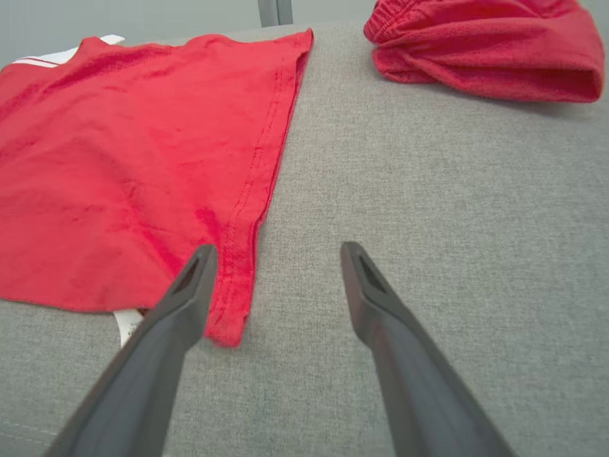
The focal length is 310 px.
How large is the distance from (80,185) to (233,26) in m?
0.605

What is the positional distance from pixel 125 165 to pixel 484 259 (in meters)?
0.211

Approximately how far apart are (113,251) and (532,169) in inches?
9.23

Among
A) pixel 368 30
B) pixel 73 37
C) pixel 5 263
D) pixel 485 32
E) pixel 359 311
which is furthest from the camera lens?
pixel 73 37

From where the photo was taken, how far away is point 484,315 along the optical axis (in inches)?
5.72

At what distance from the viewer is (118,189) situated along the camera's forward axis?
190mm

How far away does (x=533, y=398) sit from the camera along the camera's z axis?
0.131 meters

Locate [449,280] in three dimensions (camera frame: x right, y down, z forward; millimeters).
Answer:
(67, 24, 154)

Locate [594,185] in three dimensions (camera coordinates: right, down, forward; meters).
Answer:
(0.154, -0.023, 0.179)

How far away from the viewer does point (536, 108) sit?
0.711 feet

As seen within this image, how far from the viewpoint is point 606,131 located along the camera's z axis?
20.2cm

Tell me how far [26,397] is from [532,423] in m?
0.235

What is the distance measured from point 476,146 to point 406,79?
0.081m

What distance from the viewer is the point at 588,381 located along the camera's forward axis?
0.131m

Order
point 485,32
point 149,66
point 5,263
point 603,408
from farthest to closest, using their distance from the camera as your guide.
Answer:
point 149,66
point 485,32
point 5,263
point 603,408

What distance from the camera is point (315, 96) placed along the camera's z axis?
24.2cm

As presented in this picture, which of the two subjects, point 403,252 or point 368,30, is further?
point 368,30

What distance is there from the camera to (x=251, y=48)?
30.0 cm

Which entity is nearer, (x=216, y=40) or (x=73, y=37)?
(x=216, y=40)

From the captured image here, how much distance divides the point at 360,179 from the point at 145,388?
0.516 feet

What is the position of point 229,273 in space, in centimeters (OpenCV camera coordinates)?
(-3.8, 2.3, 15.7)

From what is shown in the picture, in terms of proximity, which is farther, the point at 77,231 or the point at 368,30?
the point at 368,30

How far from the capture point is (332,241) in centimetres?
16.7
